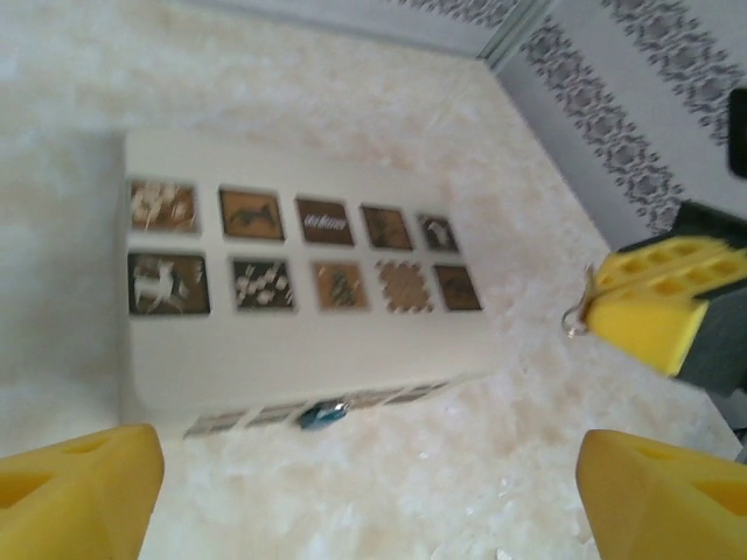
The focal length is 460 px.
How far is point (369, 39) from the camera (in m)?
0.675
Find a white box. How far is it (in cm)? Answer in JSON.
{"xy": [292, 338], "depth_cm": 25.9}
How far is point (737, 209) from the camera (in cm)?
62.3
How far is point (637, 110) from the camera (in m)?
0.694
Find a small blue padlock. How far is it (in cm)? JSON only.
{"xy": [321, 413], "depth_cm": 29.6}
